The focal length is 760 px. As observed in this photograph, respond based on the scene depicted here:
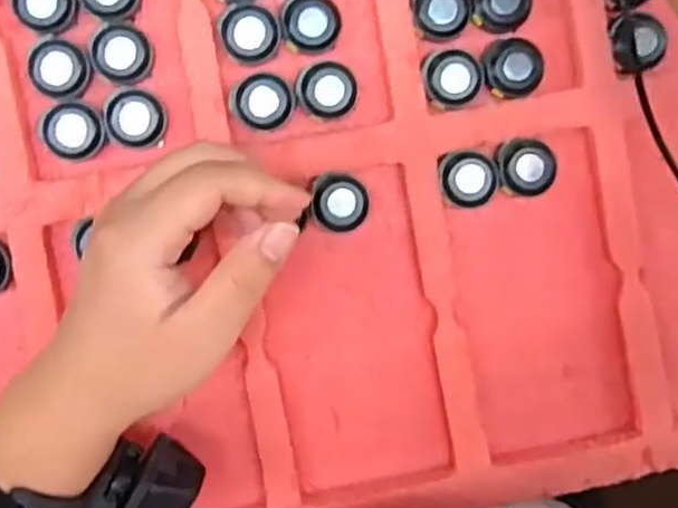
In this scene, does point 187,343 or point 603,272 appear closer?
point 187,343

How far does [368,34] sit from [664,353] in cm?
23.0

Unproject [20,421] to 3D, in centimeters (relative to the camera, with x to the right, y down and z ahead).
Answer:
(-12.8, 6.7, 30.5)

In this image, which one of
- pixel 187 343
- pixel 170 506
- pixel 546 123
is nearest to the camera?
pixel 187 343

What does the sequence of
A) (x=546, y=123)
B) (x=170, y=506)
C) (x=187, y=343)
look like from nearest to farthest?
(x=187, y=343) < (x=170, y=506) < (x=546, y=123)

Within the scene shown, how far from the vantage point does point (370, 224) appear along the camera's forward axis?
1.277 feet

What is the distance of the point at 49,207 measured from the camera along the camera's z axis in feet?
1.165

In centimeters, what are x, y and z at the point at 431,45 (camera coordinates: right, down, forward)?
(4.6, -10.5, 37.2)

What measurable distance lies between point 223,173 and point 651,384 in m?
0.256

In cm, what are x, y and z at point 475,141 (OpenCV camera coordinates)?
(6.8, -5.7, 37.8)

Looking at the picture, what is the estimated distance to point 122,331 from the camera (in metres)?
0.274

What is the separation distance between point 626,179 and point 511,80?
78mm

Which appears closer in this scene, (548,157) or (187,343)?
(187,343)

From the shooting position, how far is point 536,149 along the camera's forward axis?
385 mm

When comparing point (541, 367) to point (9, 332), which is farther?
point (541, 367)

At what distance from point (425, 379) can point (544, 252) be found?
91 mm

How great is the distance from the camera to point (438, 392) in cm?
40.1

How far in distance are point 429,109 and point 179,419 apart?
0.200 m

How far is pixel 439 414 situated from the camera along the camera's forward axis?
40.3 centimetres

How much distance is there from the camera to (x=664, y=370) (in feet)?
1.335

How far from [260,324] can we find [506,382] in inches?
5.16

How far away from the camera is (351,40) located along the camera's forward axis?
377 millimetres

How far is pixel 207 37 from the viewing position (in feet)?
1.168
